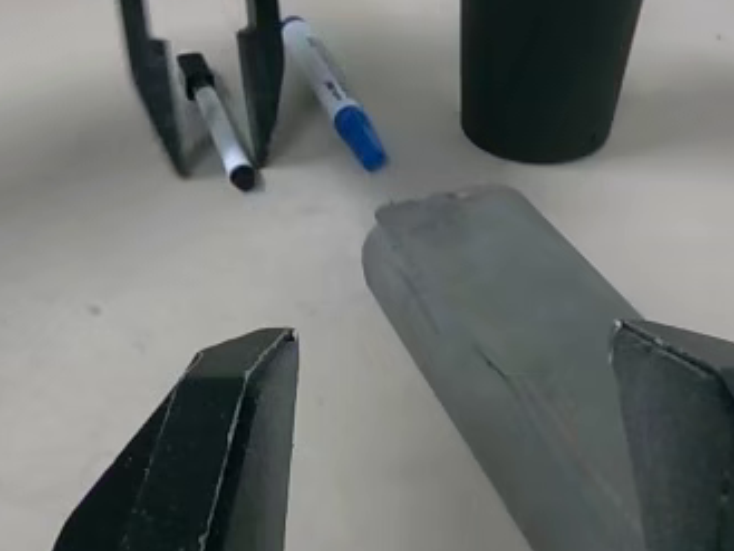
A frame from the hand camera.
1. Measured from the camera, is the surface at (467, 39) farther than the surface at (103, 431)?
Yes
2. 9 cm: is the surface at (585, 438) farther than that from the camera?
Yes
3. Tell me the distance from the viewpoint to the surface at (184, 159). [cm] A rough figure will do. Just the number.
33
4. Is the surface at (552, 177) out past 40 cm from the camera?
No
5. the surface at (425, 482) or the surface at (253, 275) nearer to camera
surface at (425, 482)
